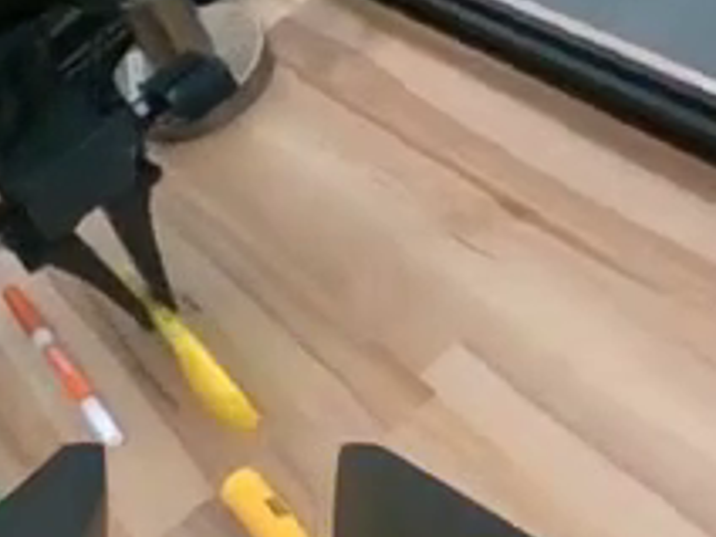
the point at (48,501) z-depth = 9 centimeters
the point at (636,373) depth from viewpoint = 45 centimeters
measured depth of the point at (298,332) = 51 centimeters
depth of the point at (484,474) = 44 centimeters
estimated depth of the point at (542,450) = 44 centimeters
depth at the point at (511,369) = 47 centimeters
distance camera to the point at (72,204) = 45 centimeters
